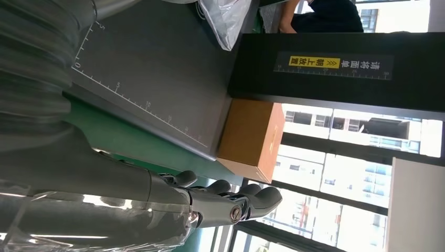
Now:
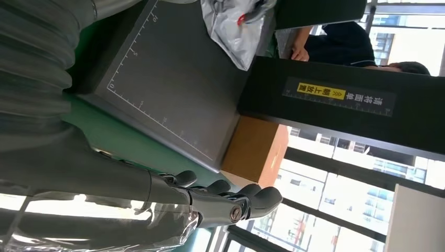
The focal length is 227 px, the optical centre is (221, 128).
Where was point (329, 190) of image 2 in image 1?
[329, 171]
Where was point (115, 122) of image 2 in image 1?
[91, 110]
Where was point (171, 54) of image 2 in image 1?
[146, 28]
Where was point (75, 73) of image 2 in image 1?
hidden
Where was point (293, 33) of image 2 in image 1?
[278, 11]
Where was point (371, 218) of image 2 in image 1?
[371, 194]
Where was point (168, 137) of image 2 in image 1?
[155, 123]
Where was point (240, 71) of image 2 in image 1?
[224, 52]
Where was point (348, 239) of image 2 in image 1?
[351, 216]
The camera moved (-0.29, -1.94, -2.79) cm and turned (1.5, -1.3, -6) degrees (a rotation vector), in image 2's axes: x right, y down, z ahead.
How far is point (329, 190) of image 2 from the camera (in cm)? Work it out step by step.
Match in image 1: (329, 171)
Lens distortion: small
With the camera's turn undone = (329, 171) rotated by (-1.5, 1.3, 6) degrees = (331, 189)
Disparity in x = 331 - 329 = 2 px, too small to triangulate
Estimated depth ≈ 282.1 cm
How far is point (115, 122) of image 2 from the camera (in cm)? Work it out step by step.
Match in image 1: (91, 110)
Lens distortion: small
With the camera's turn undone = (91, 110) rotated by (-1.5, 1.3, 6) degrees = (100, 103)
Disparity in y = 103 - 122 = -19 px
Pixels from centre = 103 - 128 = -25 px
Depth = (focal length * move down - pixels from centre * move ahead) / disparity = (227 * (-1.94) - (-25) * (-2.79)) / (-19) = (-440.38 - 69.75) / (-19) = -510.13 / (-19) = 26.8 cm
